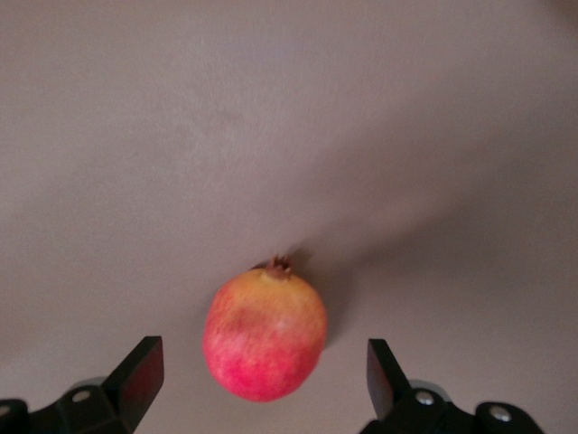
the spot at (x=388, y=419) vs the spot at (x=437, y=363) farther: the spot at (x=437, y=363)
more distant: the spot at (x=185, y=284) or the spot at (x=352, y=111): the spot at (x=185, y=284)
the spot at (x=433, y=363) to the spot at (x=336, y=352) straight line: 7.1 centimeters
